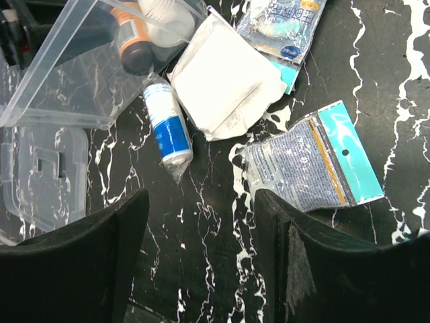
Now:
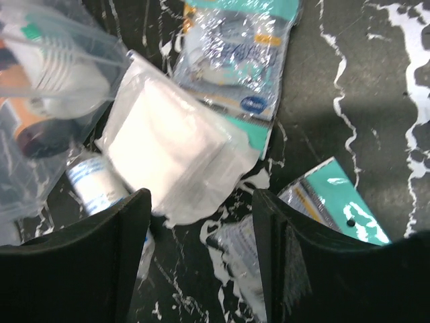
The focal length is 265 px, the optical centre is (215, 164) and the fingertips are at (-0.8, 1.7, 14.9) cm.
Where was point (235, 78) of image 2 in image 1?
[280, 31]
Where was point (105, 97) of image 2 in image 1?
[184, 38]
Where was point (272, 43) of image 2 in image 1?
[312, 7]
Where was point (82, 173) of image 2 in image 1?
[154, 91]
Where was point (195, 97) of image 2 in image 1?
[249, 44]
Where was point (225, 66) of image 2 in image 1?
[275, 21]
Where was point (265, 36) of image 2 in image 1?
[308, 2]
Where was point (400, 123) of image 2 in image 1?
[396, 78]
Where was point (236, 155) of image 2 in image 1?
[270, 87]
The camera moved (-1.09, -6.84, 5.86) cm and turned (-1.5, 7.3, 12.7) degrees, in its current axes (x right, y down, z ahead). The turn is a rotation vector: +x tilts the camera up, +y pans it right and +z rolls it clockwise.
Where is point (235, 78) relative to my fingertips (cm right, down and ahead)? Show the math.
Same point in image 1: (280, 31)
Lens distortion: small
Corrected for the turn = (280, 31) rotated by (1.5, -7.3, -12.7) degrees = (215, 17)
Disparity in y = 17 − 78 = -61 px
Pixels from centre = 17 − 164 = -147 px
Depth = (focal length × move down − pixels from centre × move ahead) ÷ disparity = (265 × (-6.84) − (-147) × 5.86) ÷ (-61) = (-1812.6 − (-861.42)) ÷ (-61) = -951.18 ÷ (-61) = 15.6 cm
Right of the camera = (x − centre x) × depth ÷ focal length = (235 − 215) × 15.6 ÷ 265 = 1.2 cm
Down from the camera = (y − centre y) × depth ÷ focal length = (78 − 164) × 15.6 ÷ 265 = -5.1 cm
From the fingertips = (right, down, depth) − fingertips = (1.2, -5.1, 15.6) − (-0.8, 1.7, 14.9) = (2.0, -6.8, 0.7) cm
Is that point where the fingertips would close? no
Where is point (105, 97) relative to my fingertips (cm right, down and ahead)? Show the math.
Same point in image 1: (184, 38)
Lens distortion: small
Corrected for the turn = (184, 38) rotated by (1.5, -7.3, -12.7) degrees = (119, 40)
Disparity in y = 40 − 97 = -57 px
Pixels from centre = 40 − 164 = -124 px
Depth = (focal length × move down − pixels from centre × move ahead) ÷ disparity = (265 × (-6.84) − (-124) × 5.86) ÷ (-57) = (-1812.6 − (-726.64)) ÷ (-57) = -1085.96 ÷ (-57) = 19.1 cm
Right of the camera = (x − centre x) × depth ÷ focal length = (105 − 215) × 19.1 ÷ 265 = -7.9 cm
Down from the camera = (y − centre y) × depth ÷ focal length = (97 − 164) × 19.1 ÷ 265 = -4.8 cm
From the fingertips = (right, down, depth) − fingertips = (-7.9, -4.8, 19.1) − (-0.8, 1.7, 14.9) = (-7.1, -6.5, 4.2) cm
Is that point where the fingertips would close? no
